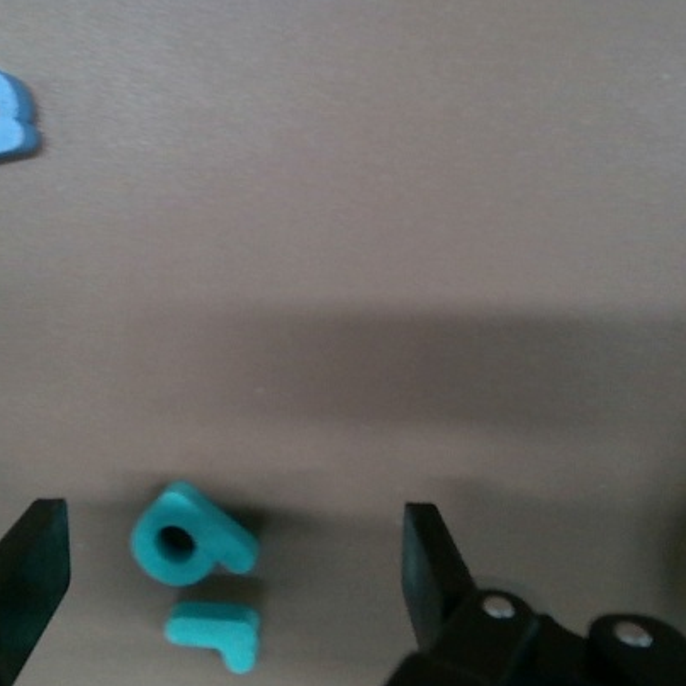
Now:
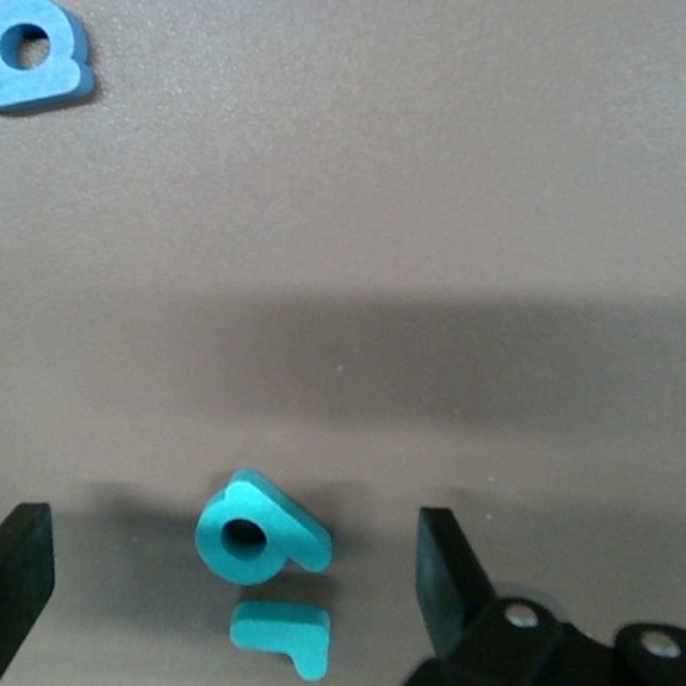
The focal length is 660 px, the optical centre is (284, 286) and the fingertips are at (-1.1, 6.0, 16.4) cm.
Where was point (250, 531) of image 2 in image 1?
[181, 537]
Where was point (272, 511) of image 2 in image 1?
[201, 519]
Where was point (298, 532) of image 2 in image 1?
[224, 538]
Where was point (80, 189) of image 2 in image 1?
[27, 232]
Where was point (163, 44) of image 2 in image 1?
[98, 105]
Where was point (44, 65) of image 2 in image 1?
out of view
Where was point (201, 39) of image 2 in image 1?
[131, 99]
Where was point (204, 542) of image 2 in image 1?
[140, 547]
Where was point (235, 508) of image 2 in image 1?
[167, 516]
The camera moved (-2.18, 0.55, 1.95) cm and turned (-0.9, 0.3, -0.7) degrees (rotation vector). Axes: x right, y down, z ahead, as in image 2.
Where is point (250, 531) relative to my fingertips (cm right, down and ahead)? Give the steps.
In image 1: (181, 537)
Lens distortion: small
Corrected for the turn = (181, 537) rotated by (0.9, -0.3, 0.7) degrees = (175, 524)
Parallax in x = 175 − 250 = -75 px
Pixels from centre = 175 − 284 = -109 px
Depth = (focal length × move right − pixels from centre × move ahead) / parallax = (660 × (-2.18) − (-109) × 1.95) / (-75) = (-1438.8 − (-212.55)) / (-75) = -1226.25 / (-75) = 16.4 cm
Right of the camera = (x − centre x) × depth / focal length = (250 − 284) × 16.4 / 660 = -0.8 cm
Down from the camera = (y − centre y) × depth / focal length = (531 − 286) × 16.4 / 660 = 6.1 cm
Offset = (right, down, depth) − fingertips = (-0.8, 6.1, 16.4) − (-1.1, 6.0, 16.4) = (0.3, 0.1, 0.0) cm
Between the fingers? yes
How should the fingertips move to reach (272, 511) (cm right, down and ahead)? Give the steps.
In image 1: (201, 519)
Lens distortion: small
Corrected for the turn = (201, 519) rotated by (0.9, -0.3, 0.7) degrees = (195, 507)
Parallax in x = 195 − 272 = -77 px
Pixels from centre = 195 − 284 = -89 px
Depth = (focal length × move right − pixels from centre × move ahead) / parallax = (660 × (-2.18) − (-89) × 1.95) / (-77) = (-1438.8 − (-173.55)) / (-77) = -1265.25 / (-77) = 16.4 cm
Right of the camera = (x − centre x) × depth / focal length = (272 − 284) × 16.4 / 660 = -0.3 cm
Down from the camera = (y − centre y) × depth / focal length = (511 − 286) × 16.4 / 660 = 5.6 cm
Offset = (right, down, depth) − fingertips = (-0.3, 5.6, 16.4) − (-1.1, 6.0, 16.4) = (0.8, -0.4, 0.0) cm
Between the fingers? yes
